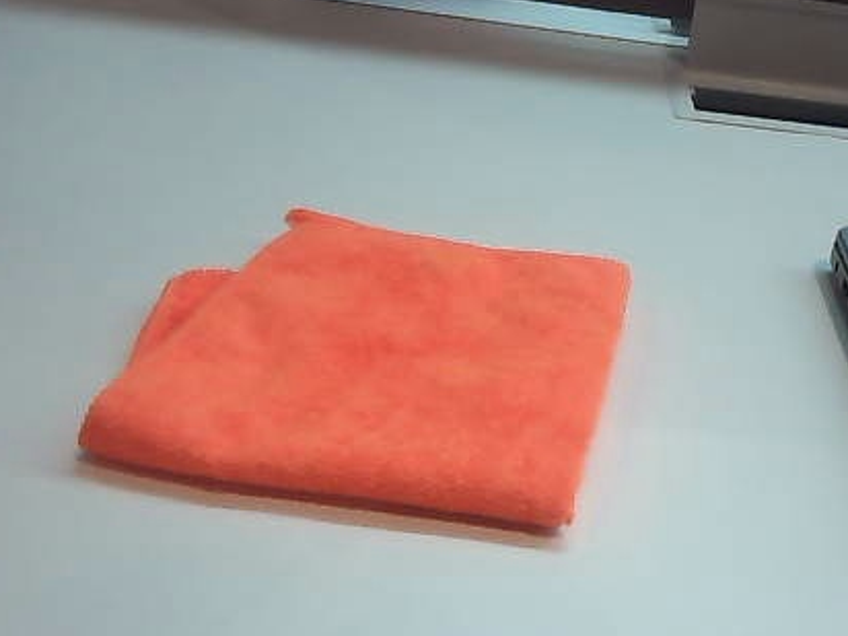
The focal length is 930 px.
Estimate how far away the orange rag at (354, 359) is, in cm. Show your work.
Actual size ≈ 16.5 cm
Opposite edges: (145, 326), (602, 400)
Apparent size = √((602 - 145)² + (400 - 326)²) = 463 px
Distance = focal length × actual size / apparent size = 930 × 16.5 / 463 = 33.1 cm
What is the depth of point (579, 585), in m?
0.28
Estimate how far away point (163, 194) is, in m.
0.44
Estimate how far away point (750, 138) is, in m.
0.59
